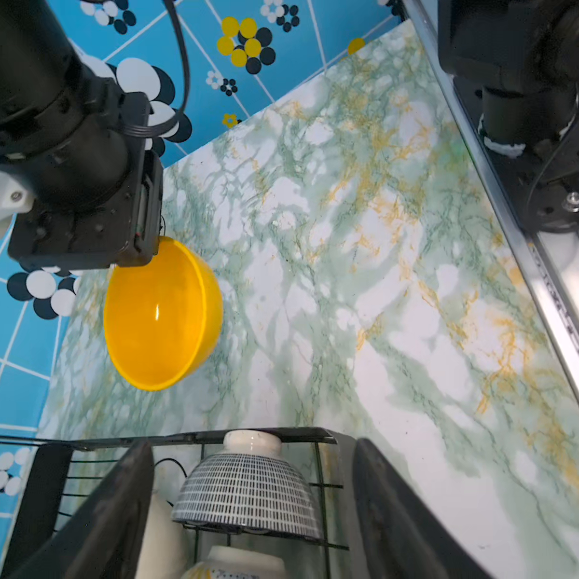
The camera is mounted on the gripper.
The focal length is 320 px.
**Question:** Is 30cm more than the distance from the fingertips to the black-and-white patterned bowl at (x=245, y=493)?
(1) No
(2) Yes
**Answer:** 2

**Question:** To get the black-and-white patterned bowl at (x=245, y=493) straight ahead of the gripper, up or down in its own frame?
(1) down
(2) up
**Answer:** 1

